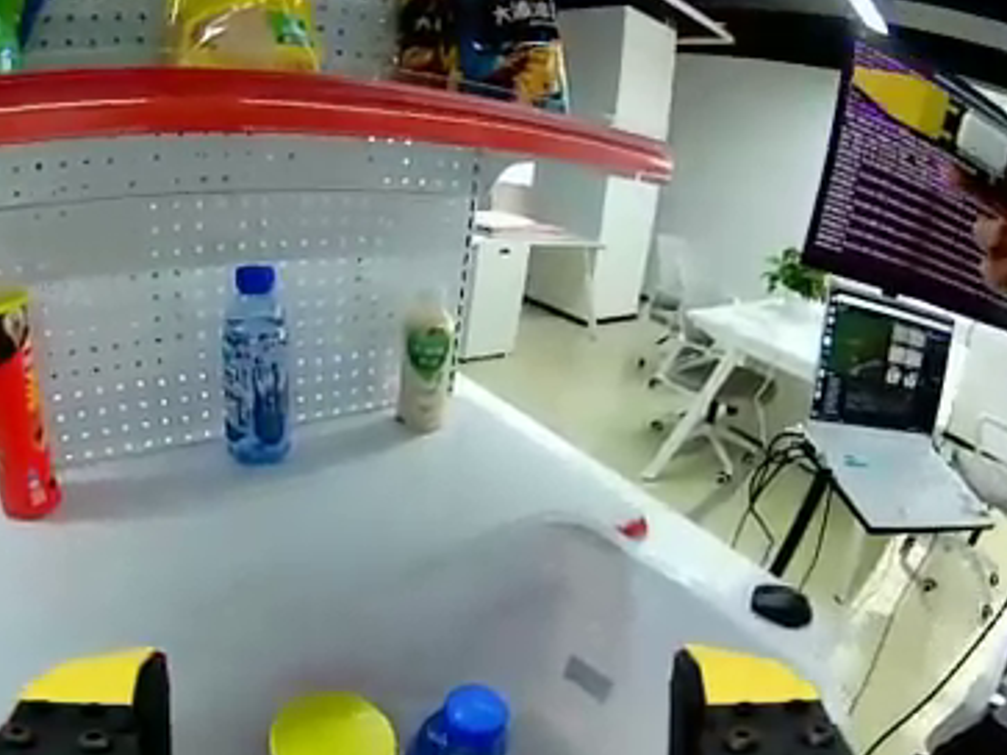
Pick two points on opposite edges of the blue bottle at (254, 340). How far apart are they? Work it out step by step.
Real span ≈ 20.6 cm
Endpoints: (251, 264), (259, 461)
Apparent span = √((259 - 251)² + (461 - 264)²) = 197 px
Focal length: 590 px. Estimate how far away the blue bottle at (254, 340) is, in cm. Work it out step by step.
Distance from the camera = focal length · real span / apparent span = 590 · 20.6 / 197 = 61.7 cm
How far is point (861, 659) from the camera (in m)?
1.43
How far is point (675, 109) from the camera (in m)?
4.65
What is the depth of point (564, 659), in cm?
47.9
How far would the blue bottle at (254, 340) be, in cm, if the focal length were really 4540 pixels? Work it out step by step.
Distance from the camera = focal length · real span / apparent span = 4540 · 20.6 / 197 = 474.7 cm
